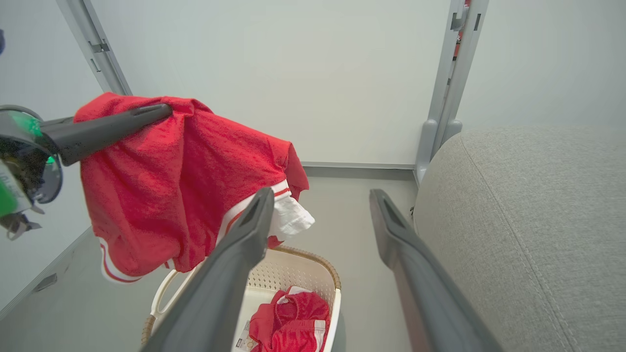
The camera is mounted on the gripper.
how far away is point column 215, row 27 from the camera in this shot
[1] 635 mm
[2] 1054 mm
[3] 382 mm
[1]
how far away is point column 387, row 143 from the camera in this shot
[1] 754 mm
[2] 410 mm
[1]
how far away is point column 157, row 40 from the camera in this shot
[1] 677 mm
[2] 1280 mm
[1]
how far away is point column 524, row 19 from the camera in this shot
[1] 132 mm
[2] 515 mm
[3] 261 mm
[2]
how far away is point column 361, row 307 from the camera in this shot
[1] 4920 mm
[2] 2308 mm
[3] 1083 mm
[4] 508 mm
[4]
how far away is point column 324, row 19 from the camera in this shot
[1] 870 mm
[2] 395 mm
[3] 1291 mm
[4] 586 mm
[4]
